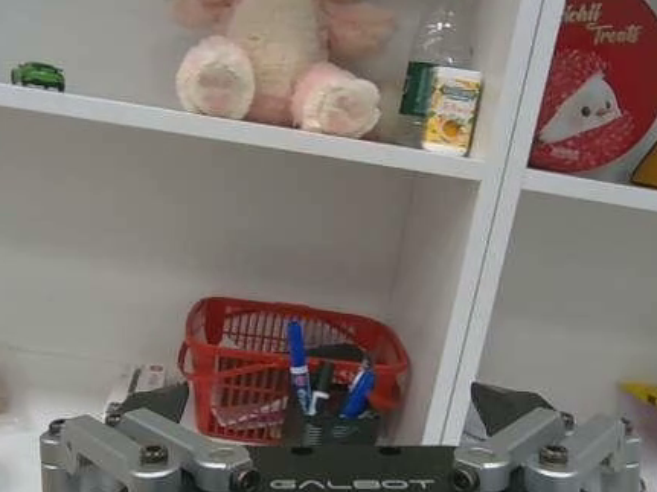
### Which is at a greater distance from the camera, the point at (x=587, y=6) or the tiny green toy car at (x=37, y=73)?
the point at (x=587, y=6)

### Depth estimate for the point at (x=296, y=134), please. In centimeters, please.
51.6 cm

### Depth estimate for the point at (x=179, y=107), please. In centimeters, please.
74.0 cm

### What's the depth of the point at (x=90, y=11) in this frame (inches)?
27.7 in

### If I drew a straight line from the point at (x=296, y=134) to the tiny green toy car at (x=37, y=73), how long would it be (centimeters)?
27.2 cm

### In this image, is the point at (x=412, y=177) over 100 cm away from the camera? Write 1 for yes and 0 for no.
0

